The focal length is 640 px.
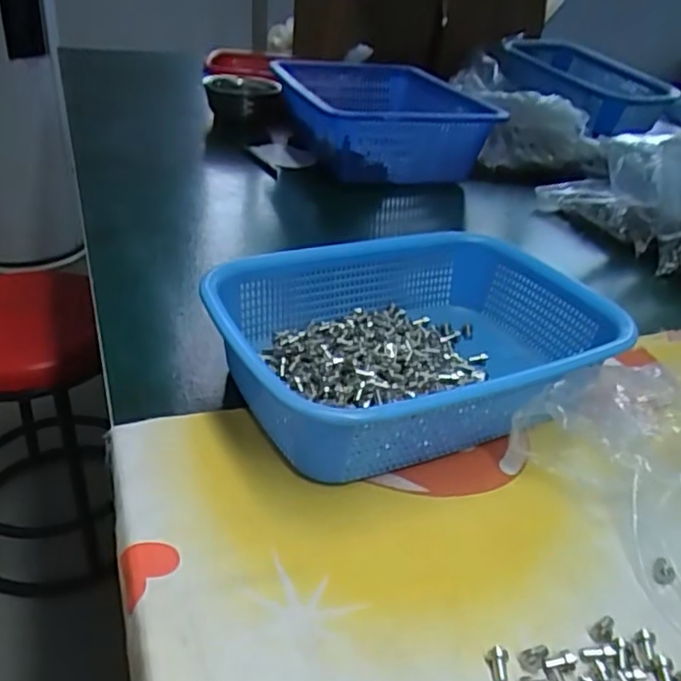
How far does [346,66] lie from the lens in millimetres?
1028

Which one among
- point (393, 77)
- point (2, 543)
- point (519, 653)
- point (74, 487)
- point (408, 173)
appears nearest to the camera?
point (519, 653)

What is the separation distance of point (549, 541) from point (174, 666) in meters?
0.21

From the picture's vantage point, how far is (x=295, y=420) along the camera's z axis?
373 millimetres

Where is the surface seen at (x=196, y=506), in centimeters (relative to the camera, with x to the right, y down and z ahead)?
(-8.5, 9.7, 37.7)

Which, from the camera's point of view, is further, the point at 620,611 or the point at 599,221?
the point at 599,221

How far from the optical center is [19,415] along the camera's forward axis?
133.5 centimetres

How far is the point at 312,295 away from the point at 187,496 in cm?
20.9

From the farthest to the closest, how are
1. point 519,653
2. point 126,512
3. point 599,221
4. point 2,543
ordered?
point 2,543
point 599,221
point 126,512
point 519,653

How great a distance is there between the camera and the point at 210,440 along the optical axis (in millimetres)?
429

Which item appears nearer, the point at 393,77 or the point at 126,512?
the point at 126,512

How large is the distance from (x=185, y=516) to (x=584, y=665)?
0.726ft

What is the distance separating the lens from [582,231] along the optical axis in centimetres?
80.9

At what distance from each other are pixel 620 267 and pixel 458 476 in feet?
1.58

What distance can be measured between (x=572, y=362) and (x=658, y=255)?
0.39 meters

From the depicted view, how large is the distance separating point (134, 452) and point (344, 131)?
1.708 ft

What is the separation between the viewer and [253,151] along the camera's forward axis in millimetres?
997

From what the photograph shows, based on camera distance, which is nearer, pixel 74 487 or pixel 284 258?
pixel 284 258

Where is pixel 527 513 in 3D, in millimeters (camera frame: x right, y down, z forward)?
(112, 104, 385)

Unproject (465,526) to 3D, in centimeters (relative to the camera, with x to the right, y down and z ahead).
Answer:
(7.3, 10.9, 37.7)

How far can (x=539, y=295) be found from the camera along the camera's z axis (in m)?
0.55

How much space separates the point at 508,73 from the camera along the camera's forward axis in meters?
1.19

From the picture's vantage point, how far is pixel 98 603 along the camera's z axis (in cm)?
113.6
